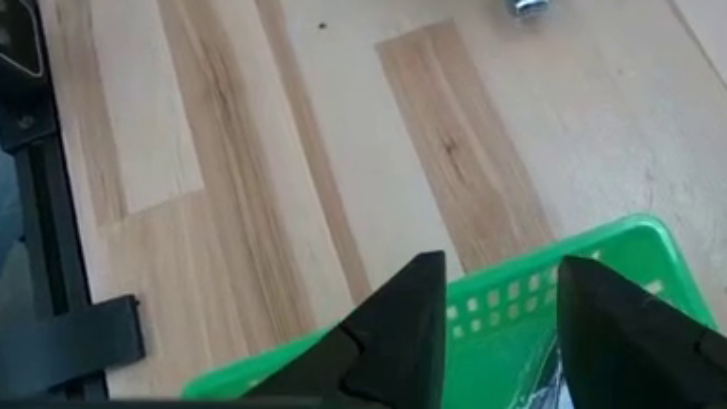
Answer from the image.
> Which direction, up or down in its own view, must the hand go to point right at the green tray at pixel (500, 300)?
Down
> Report the depth value at the green tray. Report lengths in mm.
201 mm
